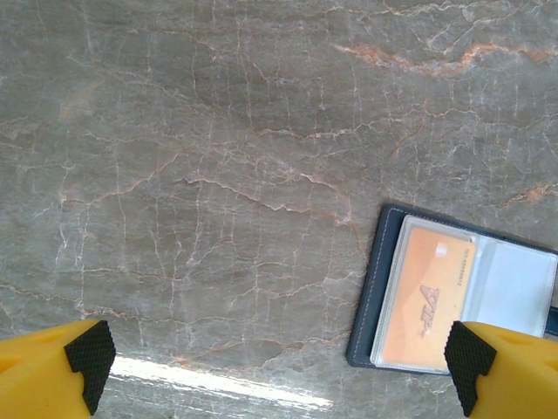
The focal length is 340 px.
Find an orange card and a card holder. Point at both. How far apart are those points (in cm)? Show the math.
Orange card: at (434, 274), depth ≈ 22.0 cm
Card holder: at (510, 305), depth ≈ 23.8 cm
Offset across the image ≈ 6.7 cm
Depth offset = 23.8 - 22.0 = 1.8 cm
Distance = √(offset across the image² + depth offset²) = √(6.7² + 1.8²) = 6.9 cm
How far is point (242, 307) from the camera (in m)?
0.194
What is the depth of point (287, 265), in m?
0.200
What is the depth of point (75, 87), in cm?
16.5
